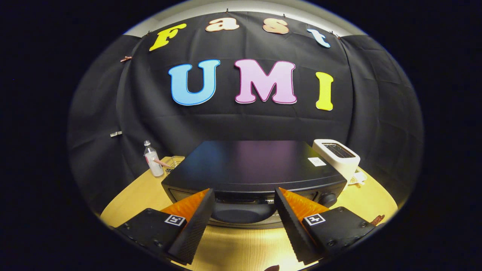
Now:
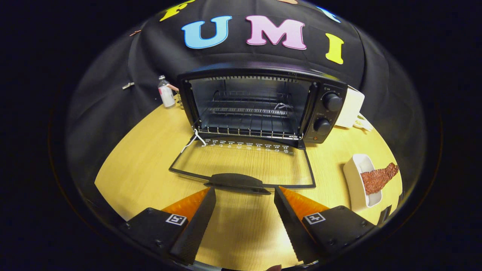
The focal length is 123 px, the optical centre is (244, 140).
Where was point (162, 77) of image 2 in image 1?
[148, 144]
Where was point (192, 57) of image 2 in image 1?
[179, 115]
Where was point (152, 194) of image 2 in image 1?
out of view
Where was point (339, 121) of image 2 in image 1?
hidden
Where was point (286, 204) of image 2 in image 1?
on the gripper
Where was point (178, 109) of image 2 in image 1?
hidden
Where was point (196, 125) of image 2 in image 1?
hidden
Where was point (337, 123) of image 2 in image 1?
hidden
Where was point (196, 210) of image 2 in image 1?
on the gripper
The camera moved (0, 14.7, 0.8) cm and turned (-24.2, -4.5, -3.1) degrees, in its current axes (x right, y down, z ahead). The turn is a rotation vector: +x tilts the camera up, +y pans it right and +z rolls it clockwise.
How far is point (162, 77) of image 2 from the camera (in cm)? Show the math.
Match in image 1: (148, 144)
Lens distortion: too large to triangulate
Estimated depth ≈ 38.2 cm
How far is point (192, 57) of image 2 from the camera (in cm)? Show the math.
Match in image 1: (179, 115)
Lens distortion: too large to triangulate
Estimated depth ≈ 53.0 cm
